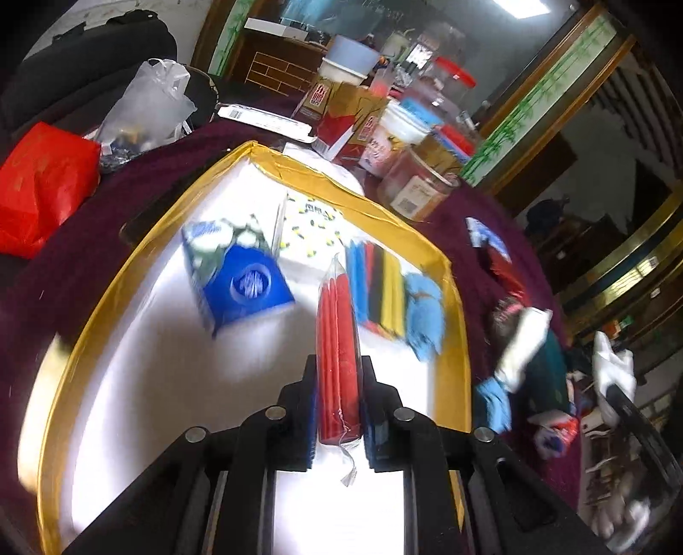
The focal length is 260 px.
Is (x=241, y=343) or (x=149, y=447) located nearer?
(x=149, y=447)

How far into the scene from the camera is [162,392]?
10.9 centimetres

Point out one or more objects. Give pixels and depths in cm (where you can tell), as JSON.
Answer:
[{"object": "blue tissue pack", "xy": [243, 282], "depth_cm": 13.9}, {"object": "colourful striped pack", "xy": [378, 290], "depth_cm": 20.4}, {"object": "light blue cloth", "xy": [423, 312], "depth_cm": 20.9}, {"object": "red bag", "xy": [39, 179]}]

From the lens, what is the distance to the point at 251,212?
17.3 centimetres

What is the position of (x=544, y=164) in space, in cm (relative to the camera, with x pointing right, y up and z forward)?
(363.5, 229.7, 310.2)

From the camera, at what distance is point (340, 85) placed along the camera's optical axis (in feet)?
0.822

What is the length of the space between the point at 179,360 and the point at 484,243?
0.476 metres

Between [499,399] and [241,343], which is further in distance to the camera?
[499,399]

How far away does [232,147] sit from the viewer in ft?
0.784

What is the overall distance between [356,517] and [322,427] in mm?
101

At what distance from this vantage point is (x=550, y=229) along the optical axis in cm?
239.5

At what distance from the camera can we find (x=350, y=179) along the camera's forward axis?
0.323 m

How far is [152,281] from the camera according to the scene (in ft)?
0.417

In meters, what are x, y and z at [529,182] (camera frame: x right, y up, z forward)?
(3.442, 2.007, 3.461)

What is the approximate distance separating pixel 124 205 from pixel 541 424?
1.675 feet

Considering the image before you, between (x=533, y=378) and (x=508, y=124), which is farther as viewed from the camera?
(x=508, y=124)

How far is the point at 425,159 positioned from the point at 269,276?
24.2 cm

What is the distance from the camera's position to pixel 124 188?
0.154 metres
